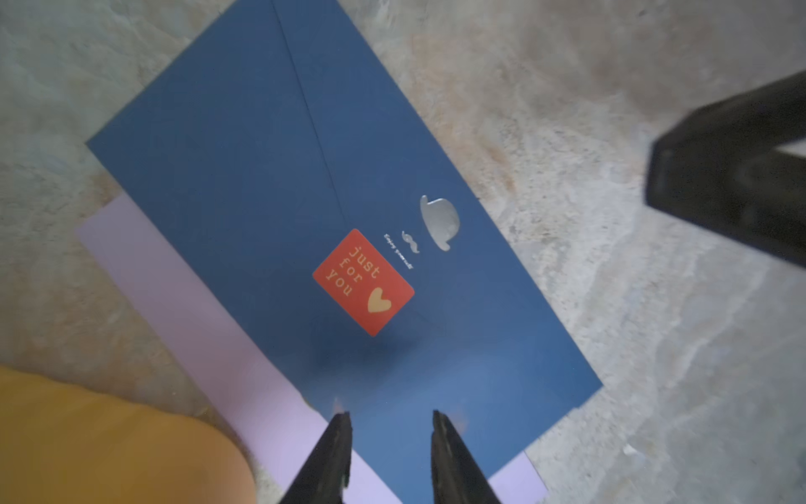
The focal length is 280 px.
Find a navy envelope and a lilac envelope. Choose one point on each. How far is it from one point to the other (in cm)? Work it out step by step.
Navy envelope: at (273, 148), depth ~ 11.5 cm
Lilac envelope: at (278, 426), depth ~ 13.2 cm
Offset in the image plane ~ 11.5 cm
Depth offset = 13.2 - 11.5 = 1.7 cm
Total distance = sqrt(offset in the image plane**2 + depth offset**2) = sqrt(11.5**2 + 1.7**2) = 11.6 cm
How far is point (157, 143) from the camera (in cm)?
11.3
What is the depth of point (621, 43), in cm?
11.6
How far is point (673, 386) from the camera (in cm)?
13.9
